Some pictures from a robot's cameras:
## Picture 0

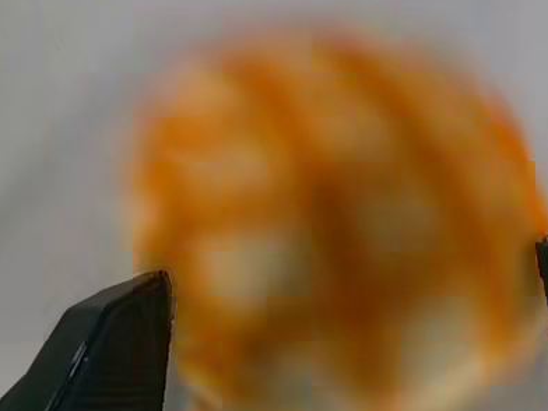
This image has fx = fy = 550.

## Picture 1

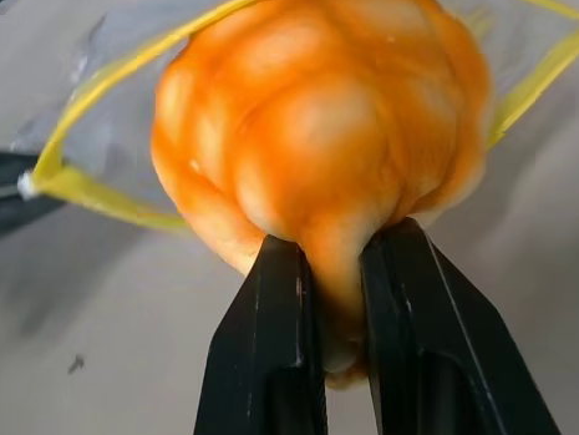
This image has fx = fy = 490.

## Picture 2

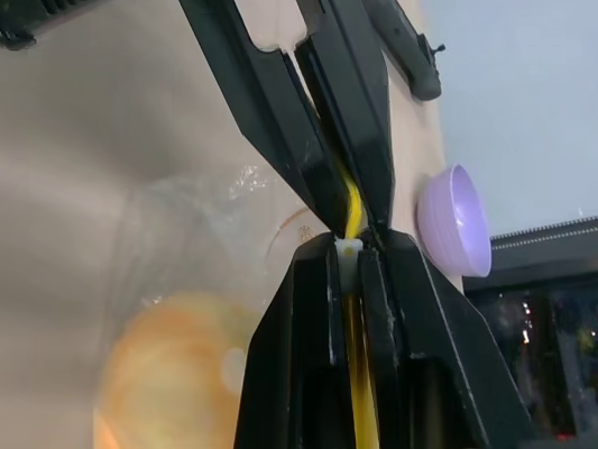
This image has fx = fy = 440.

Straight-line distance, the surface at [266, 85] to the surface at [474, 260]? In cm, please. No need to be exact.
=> 46 cm
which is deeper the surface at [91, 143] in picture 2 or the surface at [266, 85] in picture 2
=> the surface at [91, 143] in picture 2
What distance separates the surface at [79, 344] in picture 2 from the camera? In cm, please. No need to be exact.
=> 17 cm
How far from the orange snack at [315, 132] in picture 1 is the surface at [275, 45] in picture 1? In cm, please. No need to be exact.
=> 2 cm
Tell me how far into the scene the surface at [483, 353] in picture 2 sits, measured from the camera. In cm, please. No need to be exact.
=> 6 cm
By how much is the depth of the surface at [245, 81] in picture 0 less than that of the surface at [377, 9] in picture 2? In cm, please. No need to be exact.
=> 37 cm
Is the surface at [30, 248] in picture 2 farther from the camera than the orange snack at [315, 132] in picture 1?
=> yes
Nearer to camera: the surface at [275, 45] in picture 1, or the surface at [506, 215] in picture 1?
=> the surface at [275, 45] in picture 1
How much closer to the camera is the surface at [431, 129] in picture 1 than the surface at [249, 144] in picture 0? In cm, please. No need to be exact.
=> 2 cm
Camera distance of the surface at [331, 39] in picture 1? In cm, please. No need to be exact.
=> 8 cm
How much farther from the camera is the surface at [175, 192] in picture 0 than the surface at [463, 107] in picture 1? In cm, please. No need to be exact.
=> 2 cm
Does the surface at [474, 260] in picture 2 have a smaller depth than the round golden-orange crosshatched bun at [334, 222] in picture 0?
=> no
